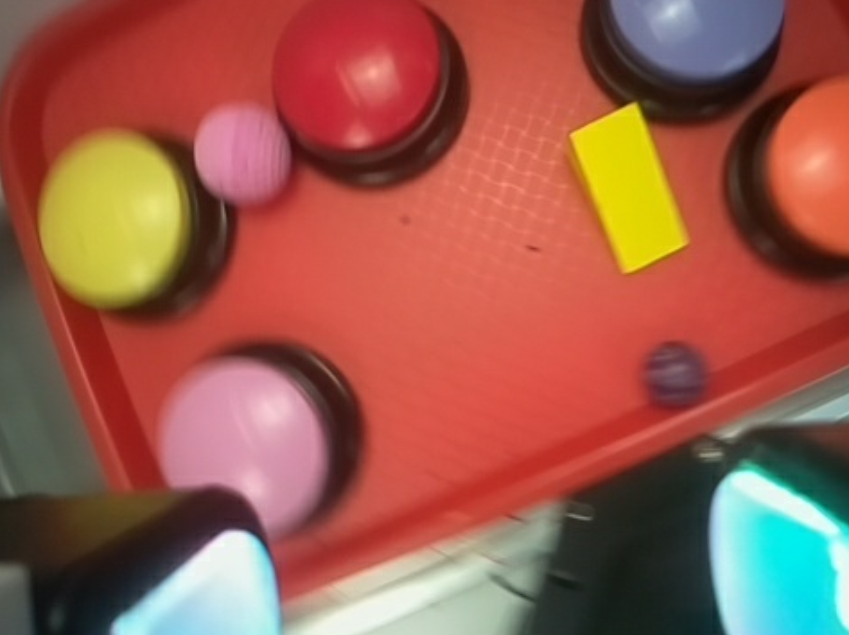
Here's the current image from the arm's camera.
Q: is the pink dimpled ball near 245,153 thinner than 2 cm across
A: no
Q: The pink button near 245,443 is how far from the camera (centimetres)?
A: 23.4
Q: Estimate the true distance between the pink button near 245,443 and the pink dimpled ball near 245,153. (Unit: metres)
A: 0.119
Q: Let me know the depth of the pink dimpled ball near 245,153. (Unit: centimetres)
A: 24.3
